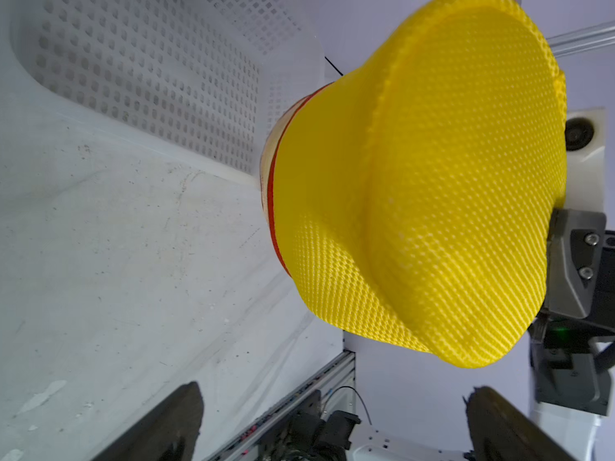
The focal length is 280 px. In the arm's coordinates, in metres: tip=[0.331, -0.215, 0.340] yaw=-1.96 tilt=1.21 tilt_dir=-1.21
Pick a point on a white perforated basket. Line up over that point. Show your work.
White perforated basket: at (164, 77)
Spot straight below the gripper: (6, 348)
Error right in the picture ≈ 0.067 m
Error up in the picture ≈ 0.288 m
Picture right, in the arm's axes = (cos(yaw), sin(yaw)) = (cos(-1.96), sin(-1.96)) = (-0.379, -0.925)
Picture up, in the arm's axes = (-sin(yaw), cos(yaw)) = (0.925, -0.379)
Move = error right * picture right + error up * picture up = 0.067 * (-0.379, -0.925) + 0.288 * (0.925, -0.379) = (0.241, -0.171) m
Target = tip + move = (0.331, -0.215) + (0.241, -0.171) = (0.572, -0.386) m
Length of the move = sqrt(0.241^2 + (-0.171)^2) = 0.296 m
Lined up before moving (within 0.02 m)? 0.296 >= 0.02, so no
